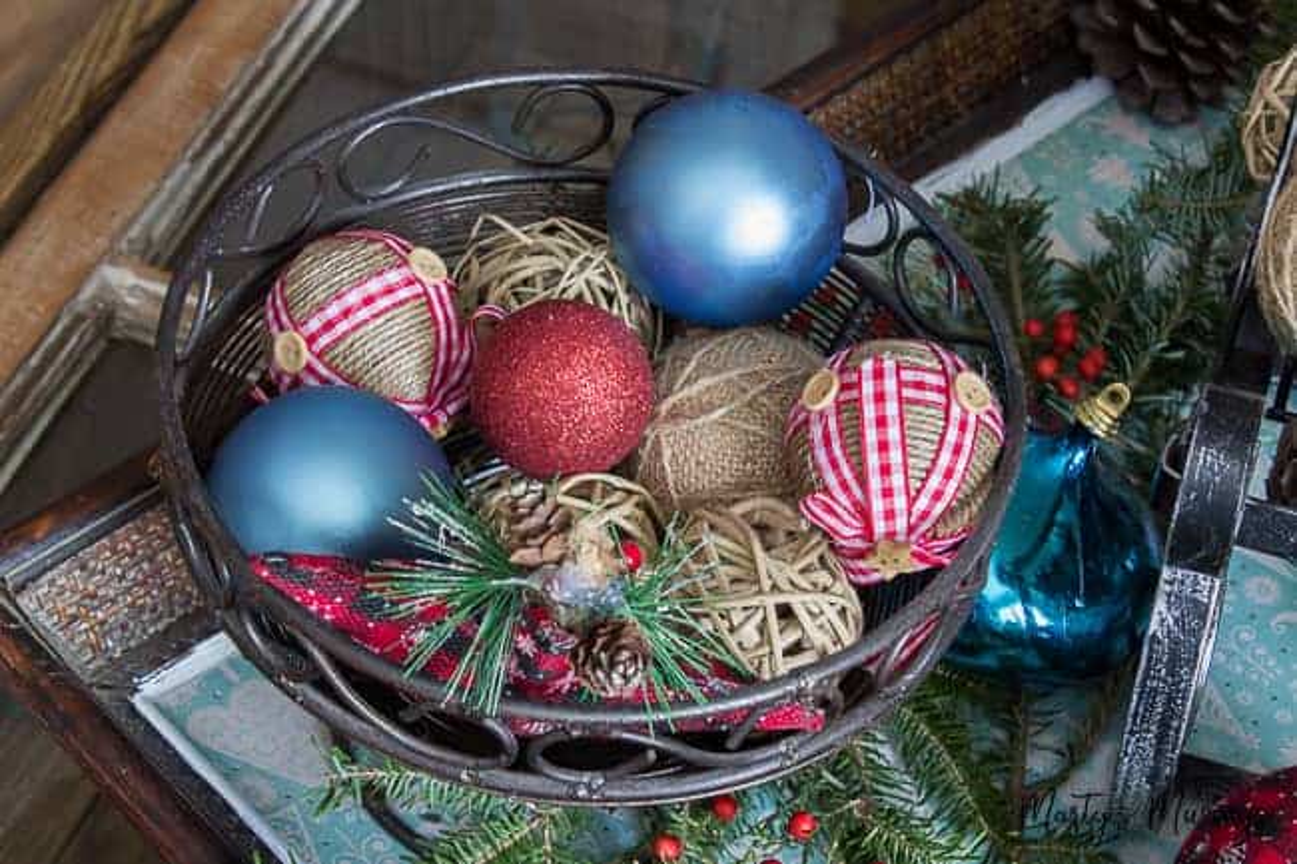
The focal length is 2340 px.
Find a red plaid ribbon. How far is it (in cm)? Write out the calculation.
Position in the image: (525, 663)
Endpoints: (256, 573), (819, 729)
Size in pixels = sqrt((819 - 256)^2 + (729 - 573)^2) = 584 px
Real size: about 17.8 cm
Distance = focal length * real size / size in pixels = 2340 * 17.8 / 584 = 71.3 cm
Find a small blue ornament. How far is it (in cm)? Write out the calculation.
Position in the image: (1066, 565)
Endpoints: (1034, 681), (1114, 386)
Size in pixels = sqrt((1114 - 1034)^2 + (681 - 386)^2) = 306 px
Real size: about 10.7 cm
Distance = focal length * real size / size in pixels = 2340 * 10.7 / 306 = 81.8 cm
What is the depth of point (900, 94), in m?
1.005
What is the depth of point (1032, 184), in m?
1.037
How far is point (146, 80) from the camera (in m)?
1.041
